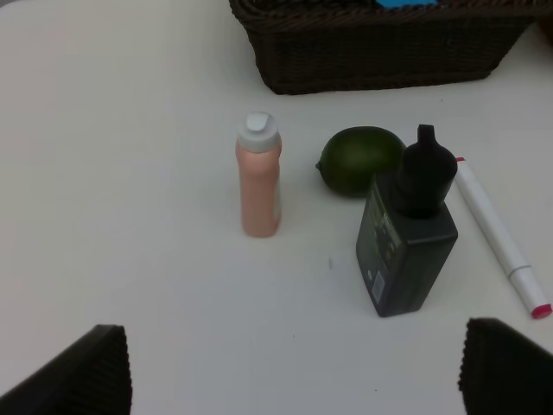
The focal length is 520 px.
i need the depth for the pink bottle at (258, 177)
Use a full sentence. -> The range from the camera to the pink bottle at (258, 177) is 37.3 centimeters.
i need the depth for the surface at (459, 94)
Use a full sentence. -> The range from the camera to the surface at (459, 94) is 54.8 centimeters.
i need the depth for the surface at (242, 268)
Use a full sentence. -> The range from the camera to the surface at (242, 268) is 41.9 centimeters.
